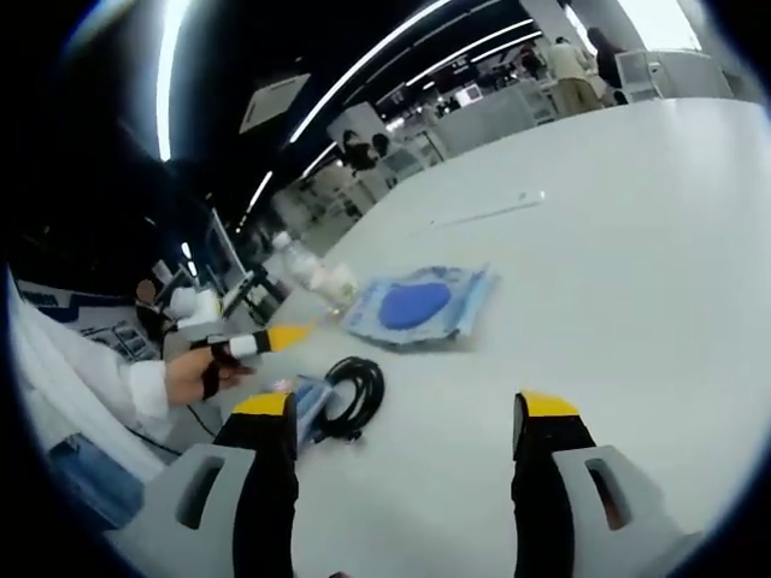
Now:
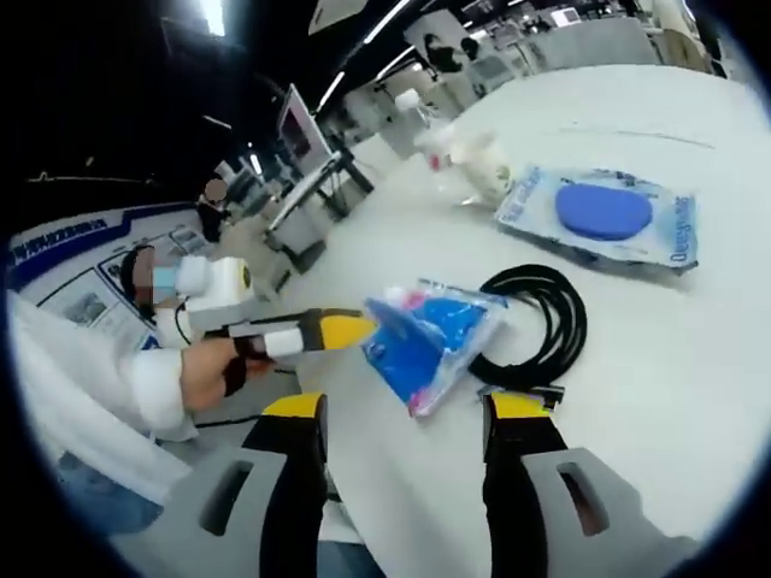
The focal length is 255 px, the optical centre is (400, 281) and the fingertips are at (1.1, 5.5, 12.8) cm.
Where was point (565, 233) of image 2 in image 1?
[382, 329]
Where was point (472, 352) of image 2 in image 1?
[309, 413]
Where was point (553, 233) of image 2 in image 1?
[373, 331]
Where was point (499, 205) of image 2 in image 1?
[345, 315]
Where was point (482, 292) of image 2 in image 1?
[326, 377]
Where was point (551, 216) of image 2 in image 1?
[376, 317]
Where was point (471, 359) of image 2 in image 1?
[309, 417]
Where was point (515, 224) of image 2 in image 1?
[352, 328]
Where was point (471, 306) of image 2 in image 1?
[317, 386]
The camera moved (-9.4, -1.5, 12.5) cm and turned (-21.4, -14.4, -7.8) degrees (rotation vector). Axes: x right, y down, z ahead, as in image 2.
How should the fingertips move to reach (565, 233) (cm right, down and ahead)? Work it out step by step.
Same point in image 1: (382, 329)
Lens distortion: too large to triangulate
Depth ≈ 19.6 cm
Right of the camera ≈ 15.2 cm
Down from the camera ≈ -4.4 cm
From the fingertips = (right, down, depth) − fingertips = (15.2, -4.4, 19.6) − (1.1, 5.5, 12.8) = (14.1, -9.9, 6.8) cm
Between the fingers? no
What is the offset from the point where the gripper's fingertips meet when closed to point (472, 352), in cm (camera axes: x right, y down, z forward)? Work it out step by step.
Same point in image 1: (309, 413)
Lens distortion: too large to triangulate
Depth ≈ 16.7 cm
Right of the camera ≈ 5.0 cm
Down from the camera ≈ 4.9 cm
From the fingertips = (right, down, depth) − fingertips = (5.0, 4.9, 16.7) − (1.1, 5.5, 12.8) = (3.9, -0.6, 3.9) cm
Between the fingers? no
